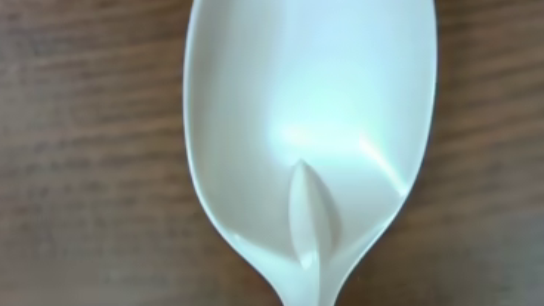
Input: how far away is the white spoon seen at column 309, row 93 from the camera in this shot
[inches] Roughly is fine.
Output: approx. 3 in
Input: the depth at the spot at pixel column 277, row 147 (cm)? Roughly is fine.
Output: approx. 8 cm
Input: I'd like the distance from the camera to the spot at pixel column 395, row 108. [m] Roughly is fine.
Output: approx. 0.08 m
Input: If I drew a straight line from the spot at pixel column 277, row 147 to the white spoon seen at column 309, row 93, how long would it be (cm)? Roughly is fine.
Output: approx. 1 cm
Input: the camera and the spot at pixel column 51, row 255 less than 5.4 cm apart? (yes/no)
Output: no
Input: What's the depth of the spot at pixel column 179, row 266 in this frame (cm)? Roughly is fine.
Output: approx. 9 cm
